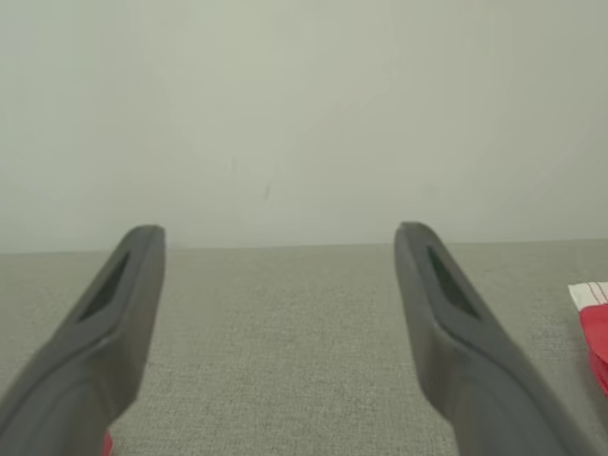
Input: How far are the spot at pixel x=200, y=311 and the spot at pixel x=419, y=43 from each other (inches)? A rough figure will do.
Output: Around 13 in
Input: Which one is deeper in the image, the spot at pixel x=314, y=16 or the spot at pixel x=202, y=348?
Output: The spot at pixel x=314, y=16
Input: Estimate the distance from the camera to the spot at pixel x=426, y=349. (in inches) A rough figure will do.
Output: Around 4 in
Input: Taking the spot at pixel x=200, y=311 as the reference, how far behind it is the spot at pixel x=419, y=43 in depth (inches)? A rough figure will do.
Output: Around 6 in
